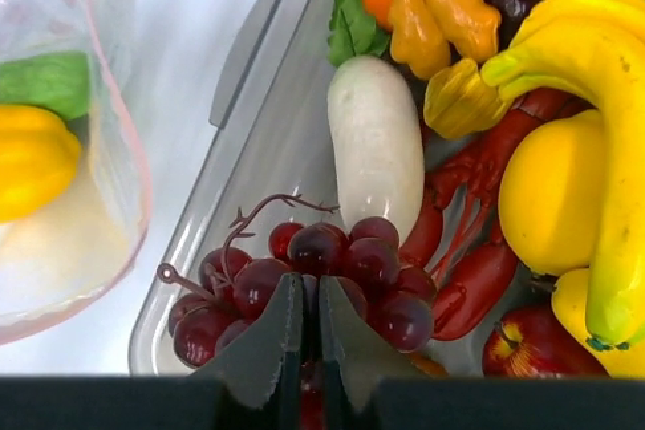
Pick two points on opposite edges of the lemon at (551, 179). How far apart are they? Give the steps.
Physical size ≈ 8.3 cm
Endpoints: (545, 274), (556, 121)
Size in the image = sqrt((556 - 545)^2 + (274 - 121)^2) = 153 px
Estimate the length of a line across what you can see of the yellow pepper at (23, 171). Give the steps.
Physical size ≈ 8.0 cm
Endpoints: (9, 220), (41, 110)
Size in the image = sqrt((41 - 9)^2 + (220 - 110)^2) = 115 px
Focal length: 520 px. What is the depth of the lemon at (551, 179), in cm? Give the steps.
Depth = focal length * physical size / size in the image = 520 * 8.3 / 153 = 28.2 cm
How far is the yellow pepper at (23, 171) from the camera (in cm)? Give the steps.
Depth = focal length * physical size / size in the image = 520 * 8.0 / 115 = 36.2 cm
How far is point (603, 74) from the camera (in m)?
0.220
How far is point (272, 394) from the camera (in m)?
0.071
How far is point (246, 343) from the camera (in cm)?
9.5
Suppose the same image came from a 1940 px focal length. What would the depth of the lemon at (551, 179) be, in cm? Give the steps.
Depth = focal length * physical size / size in the image = 1940 * 8.3 / 153 = 105.2 cm
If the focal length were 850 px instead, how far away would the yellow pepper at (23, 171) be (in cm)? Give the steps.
Depth = focal length * physical size / size in the image = 850 * 8.0 / 115 = 59.1 cm
